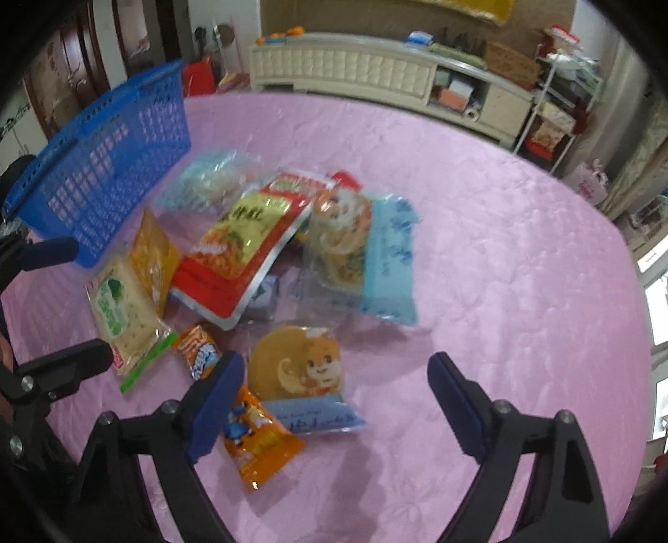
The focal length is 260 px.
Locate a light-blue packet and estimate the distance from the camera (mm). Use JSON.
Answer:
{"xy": [375, 259], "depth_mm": 168}

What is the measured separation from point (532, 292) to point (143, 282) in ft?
1.216

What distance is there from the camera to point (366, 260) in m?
0.168

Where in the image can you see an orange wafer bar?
[259, 442]

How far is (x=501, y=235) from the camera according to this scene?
243 mm

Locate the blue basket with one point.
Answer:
[109,166]

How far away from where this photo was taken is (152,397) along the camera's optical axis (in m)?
0.153

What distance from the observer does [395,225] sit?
175 millimetres

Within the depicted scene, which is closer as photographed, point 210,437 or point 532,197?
point 210,437

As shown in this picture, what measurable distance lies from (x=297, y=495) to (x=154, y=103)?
37.0 cm

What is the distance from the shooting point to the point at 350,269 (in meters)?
0.167

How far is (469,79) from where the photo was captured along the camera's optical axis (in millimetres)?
943

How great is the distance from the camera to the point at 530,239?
0.797 feet

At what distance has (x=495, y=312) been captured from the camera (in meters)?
0.200

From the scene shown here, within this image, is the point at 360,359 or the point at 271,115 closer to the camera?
the point at 360,359

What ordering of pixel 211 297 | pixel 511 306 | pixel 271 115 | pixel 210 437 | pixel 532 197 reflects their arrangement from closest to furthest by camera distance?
pixel 210 437 < pixel 211 297 < pixel 511 306 < pixel 532 197 < pixel 271 115

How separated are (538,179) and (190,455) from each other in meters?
0.510

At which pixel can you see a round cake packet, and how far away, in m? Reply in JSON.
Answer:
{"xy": [296, 371], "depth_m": 0.146}

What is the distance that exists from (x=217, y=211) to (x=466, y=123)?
1.526m

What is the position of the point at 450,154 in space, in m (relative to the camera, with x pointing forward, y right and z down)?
(0.306, 0.163, -0.179)

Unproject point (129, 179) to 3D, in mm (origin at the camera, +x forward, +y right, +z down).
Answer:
(188, -217, -106)
